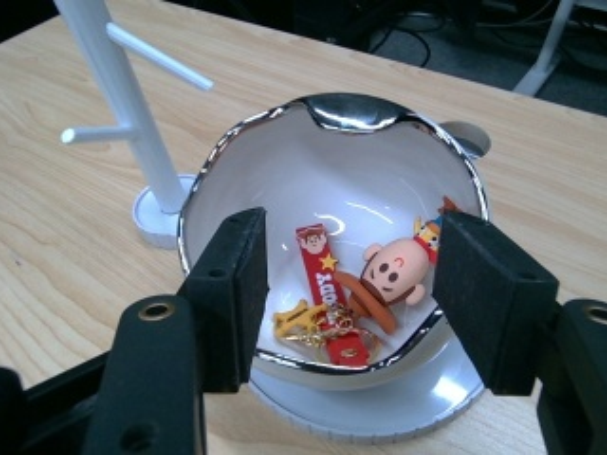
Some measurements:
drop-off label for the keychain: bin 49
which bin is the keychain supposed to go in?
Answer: The keychain goes in bin 49.
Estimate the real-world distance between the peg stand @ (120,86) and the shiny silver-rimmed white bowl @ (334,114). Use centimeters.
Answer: Somewhere around 11.9 cm.
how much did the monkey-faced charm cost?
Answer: Can't tell the price of the charm from a photo.
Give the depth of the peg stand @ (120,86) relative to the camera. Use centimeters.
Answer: I'd estimate 21.5 cm.
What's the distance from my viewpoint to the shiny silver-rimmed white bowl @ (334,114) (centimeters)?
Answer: The camera is 17.1 cm from the shiny silver-rimmed white bowl @ (334,114).
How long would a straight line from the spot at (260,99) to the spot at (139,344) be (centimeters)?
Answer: About 35.6 cm apart.
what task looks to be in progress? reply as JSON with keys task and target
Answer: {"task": "reaching to pick up a keychain", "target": "character keychain in the bowl"}
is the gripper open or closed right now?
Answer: Open, jaws apart
